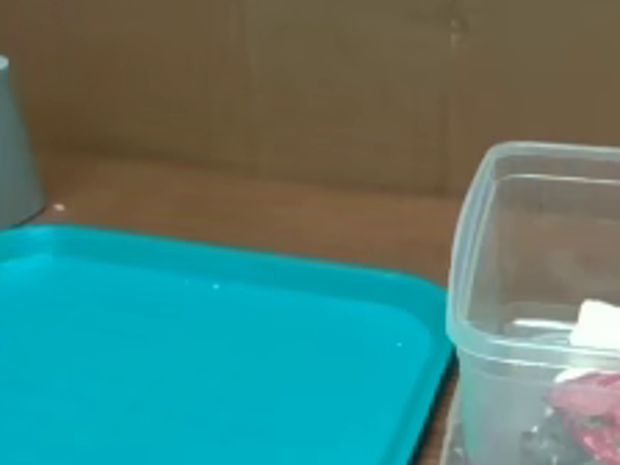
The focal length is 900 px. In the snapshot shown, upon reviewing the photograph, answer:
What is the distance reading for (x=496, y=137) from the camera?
0.611 meters

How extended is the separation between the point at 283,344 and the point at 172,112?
0.290 m

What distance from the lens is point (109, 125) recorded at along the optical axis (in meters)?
0.730

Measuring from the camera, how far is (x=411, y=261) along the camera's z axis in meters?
0.556

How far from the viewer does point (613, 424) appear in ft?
0.944

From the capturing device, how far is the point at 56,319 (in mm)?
502

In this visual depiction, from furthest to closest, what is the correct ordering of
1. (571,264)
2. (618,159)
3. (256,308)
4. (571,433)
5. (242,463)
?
(256,308) > (571,264) > (618,159) > (242,463) > (571,433)

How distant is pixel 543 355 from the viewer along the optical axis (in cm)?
28.0

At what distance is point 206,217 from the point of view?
0.629 m

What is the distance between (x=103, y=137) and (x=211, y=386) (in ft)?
1.153

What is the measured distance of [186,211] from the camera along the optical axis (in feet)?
2.098

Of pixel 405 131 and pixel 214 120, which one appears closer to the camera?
pixel 405 131

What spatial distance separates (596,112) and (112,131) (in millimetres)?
374

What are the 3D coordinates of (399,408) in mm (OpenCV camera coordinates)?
(42, 81, 412)

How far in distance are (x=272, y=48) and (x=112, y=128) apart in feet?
0.525

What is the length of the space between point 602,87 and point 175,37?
0.308 m

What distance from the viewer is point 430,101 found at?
0.617m

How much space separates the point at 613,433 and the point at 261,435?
0.551ft

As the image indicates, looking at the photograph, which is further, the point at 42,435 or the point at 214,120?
the point at 214,120

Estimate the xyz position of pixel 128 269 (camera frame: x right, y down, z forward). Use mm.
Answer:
(-104, 22, 548)

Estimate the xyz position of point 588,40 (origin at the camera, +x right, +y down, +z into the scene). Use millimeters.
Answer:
(179, -124, 558)

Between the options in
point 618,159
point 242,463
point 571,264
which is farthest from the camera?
point 571,264

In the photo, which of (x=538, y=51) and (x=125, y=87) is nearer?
(x=538, y=51)
